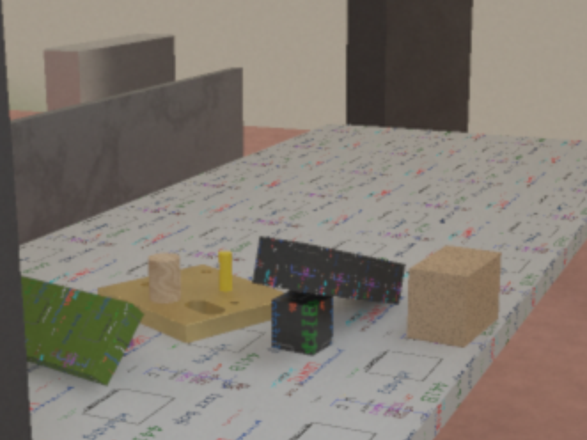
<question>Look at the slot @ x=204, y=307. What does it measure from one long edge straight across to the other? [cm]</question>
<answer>Approximately 2.6 centimeters.</answer>
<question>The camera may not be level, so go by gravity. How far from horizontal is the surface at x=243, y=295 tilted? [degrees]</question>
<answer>Approximately 0 degrees.</answer>
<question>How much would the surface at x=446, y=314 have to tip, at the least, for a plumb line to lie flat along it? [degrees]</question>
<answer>Approximately 0 degrees.</answer>
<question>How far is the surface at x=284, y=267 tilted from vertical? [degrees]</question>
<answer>Approximately 19 degrees.</answer>
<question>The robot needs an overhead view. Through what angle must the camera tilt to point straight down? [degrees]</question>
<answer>Approximately 76 degrees.</answer>
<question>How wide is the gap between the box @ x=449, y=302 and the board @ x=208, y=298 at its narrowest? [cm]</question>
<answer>Approximately 12.7 centimeters.</answer>
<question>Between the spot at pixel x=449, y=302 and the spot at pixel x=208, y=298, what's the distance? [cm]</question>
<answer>Approximately 24.5 centimeters.</answer>
